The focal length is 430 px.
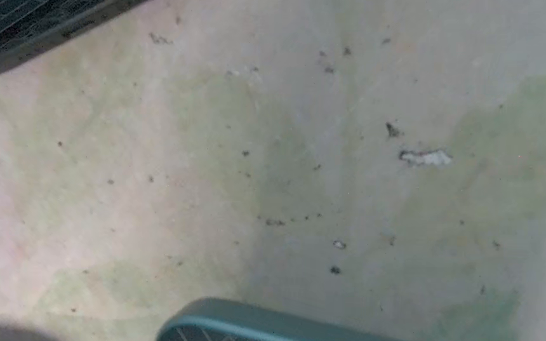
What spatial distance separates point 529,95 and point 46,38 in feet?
0.36

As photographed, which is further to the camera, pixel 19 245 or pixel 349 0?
pixel 19 245

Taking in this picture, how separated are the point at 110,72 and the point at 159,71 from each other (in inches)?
0.49

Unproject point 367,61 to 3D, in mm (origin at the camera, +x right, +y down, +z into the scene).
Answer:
(22, -23, 98)

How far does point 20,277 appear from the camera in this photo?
0.12m

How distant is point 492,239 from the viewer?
9.4 cm

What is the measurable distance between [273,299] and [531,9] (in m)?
0.09

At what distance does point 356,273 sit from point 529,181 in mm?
45

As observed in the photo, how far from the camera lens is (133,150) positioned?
4.43 inches

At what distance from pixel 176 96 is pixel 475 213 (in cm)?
7.5

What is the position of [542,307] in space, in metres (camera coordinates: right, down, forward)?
(0.064, 0.030, 0.092)

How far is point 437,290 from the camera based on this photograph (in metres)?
0.10

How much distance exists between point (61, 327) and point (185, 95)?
68 mm

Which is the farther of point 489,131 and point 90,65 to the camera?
point 90,65

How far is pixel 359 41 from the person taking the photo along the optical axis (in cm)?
9.8

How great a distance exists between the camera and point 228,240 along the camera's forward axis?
108 millimetres

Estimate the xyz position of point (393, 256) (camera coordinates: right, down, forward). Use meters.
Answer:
(0.030, 0.019, 0.099)

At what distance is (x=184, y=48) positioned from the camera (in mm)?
108

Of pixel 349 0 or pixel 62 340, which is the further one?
pixel 62 340

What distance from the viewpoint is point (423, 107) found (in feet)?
0.32

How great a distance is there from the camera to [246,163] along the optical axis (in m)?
0.11
